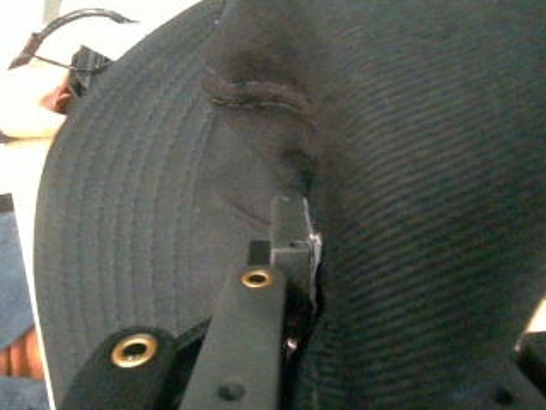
Prompt: From point <16, 342>, how far is point <2, 76>? Measure in cm.
Response: 26.9 cm.

Prompt: Estimate the real-world distance between point <9, 286> and point <7, 96>. Measure in cm.
Response: 19.8 cm.

Prompt: Distance from point <50, 105> to point <45, 94>? Measure in cm.
Response: 1.1 cm.

Prompt: How far away from the viewer does point <50, 105> sit? Measure in cm.
Response: 36.6 cm.

Prompt: How far into the scene is point <9, 286>, counting from the camera? Measure in cm.
Response: 39.6 cm.

